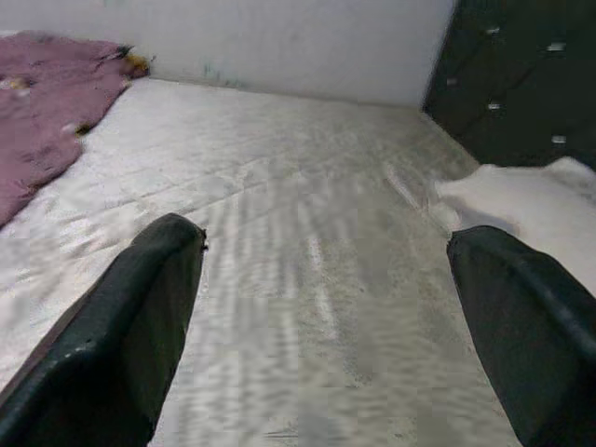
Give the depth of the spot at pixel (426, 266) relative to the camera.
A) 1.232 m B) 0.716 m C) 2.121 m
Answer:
B
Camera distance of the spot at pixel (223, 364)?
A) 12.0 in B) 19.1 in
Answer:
B
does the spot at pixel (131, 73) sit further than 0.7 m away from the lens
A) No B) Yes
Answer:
B
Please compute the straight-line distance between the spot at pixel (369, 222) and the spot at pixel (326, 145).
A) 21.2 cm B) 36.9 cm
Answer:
B
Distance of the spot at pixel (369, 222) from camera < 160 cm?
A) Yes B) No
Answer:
A
